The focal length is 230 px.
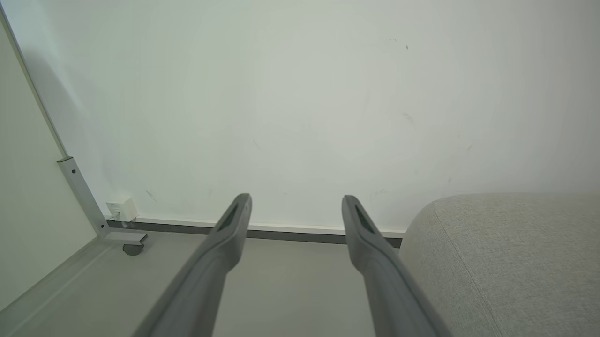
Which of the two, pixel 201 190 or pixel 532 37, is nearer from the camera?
pixel 532 37

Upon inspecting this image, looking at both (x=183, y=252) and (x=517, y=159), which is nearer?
(x=517, y=159)

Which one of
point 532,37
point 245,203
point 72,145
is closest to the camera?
point 245,203

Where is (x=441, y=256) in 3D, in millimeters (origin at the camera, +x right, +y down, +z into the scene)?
(213, 103, 338)

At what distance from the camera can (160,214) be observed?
91.5 centimetres

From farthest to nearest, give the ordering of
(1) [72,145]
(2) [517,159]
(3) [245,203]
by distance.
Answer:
(1) [72,145] → (2) [517,159] → (3) [245,203]

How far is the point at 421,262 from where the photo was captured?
1.234 feet

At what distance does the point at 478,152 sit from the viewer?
0.58 metres

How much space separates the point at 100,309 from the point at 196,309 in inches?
34.54

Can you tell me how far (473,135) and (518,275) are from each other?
43.3 cm

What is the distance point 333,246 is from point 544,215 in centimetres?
57.2

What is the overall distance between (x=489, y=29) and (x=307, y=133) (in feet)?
1.52

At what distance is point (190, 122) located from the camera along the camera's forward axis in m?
0.70

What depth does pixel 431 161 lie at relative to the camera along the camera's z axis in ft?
2.02

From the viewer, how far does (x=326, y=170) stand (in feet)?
2.26

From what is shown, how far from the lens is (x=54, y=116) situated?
0.79 m

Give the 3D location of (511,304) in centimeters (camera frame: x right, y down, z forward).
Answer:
(22.7, 12.5, 23.3)

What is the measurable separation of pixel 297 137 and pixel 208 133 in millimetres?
280

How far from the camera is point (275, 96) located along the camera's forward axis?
2.020 ft

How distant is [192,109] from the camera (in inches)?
26.68

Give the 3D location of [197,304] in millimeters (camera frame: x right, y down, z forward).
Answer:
(-28, 32, 62)

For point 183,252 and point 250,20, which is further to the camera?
point 183,252

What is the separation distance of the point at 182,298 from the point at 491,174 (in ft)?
2.54
